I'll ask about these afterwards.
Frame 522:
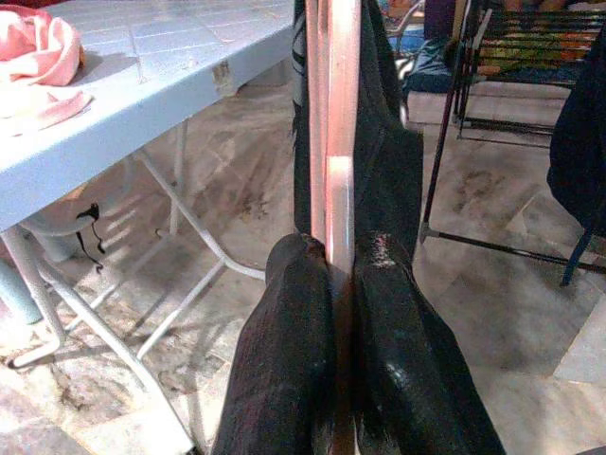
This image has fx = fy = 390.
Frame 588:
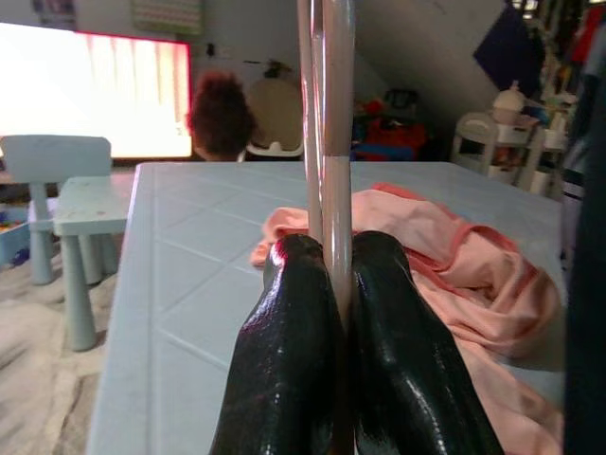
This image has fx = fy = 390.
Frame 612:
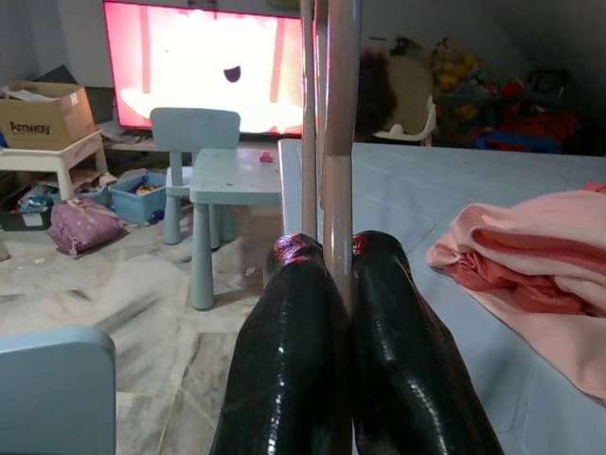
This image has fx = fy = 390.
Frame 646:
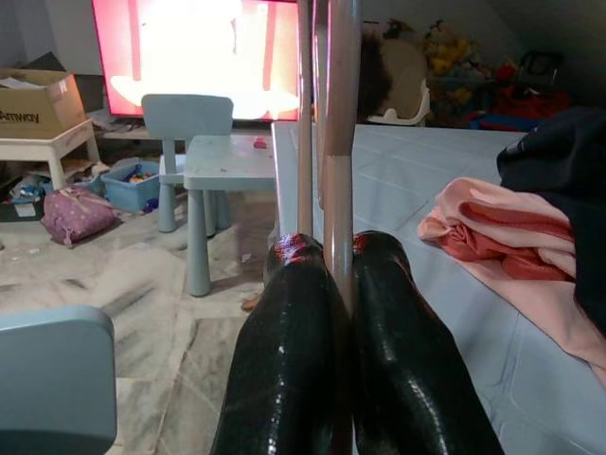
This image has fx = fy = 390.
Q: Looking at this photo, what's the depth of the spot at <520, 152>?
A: Looks like 36.7 cm.
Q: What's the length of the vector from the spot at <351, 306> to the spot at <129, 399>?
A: They're about 111.7 cm apart.
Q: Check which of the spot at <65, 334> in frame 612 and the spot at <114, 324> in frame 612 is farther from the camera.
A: The spot at <114, 324> in frame 612 is more distant.
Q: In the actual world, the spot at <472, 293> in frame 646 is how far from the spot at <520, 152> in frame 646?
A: Close to 18.7 cm.
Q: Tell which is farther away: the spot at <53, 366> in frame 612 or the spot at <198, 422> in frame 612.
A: The spot at <198, 422> in frame 612, by depth.
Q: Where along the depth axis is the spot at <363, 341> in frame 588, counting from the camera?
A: Looks like 6.6 cm.
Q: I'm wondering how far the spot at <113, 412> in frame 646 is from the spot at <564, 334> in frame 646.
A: I get 40.9 cm.
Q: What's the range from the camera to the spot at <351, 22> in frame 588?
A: It's 7.3 cm away.
